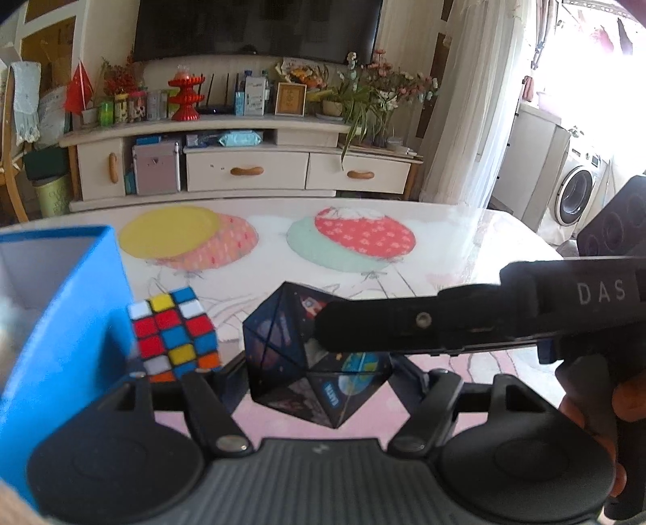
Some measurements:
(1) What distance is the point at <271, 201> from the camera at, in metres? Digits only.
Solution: 0.451
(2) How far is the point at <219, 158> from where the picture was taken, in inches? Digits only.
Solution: 45.5
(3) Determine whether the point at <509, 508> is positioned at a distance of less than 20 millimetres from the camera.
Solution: nope
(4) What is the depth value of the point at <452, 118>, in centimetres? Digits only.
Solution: 122.2
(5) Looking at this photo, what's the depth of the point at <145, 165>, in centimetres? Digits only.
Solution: 105.2
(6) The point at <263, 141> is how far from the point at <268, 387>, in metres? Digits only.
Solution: 1.336
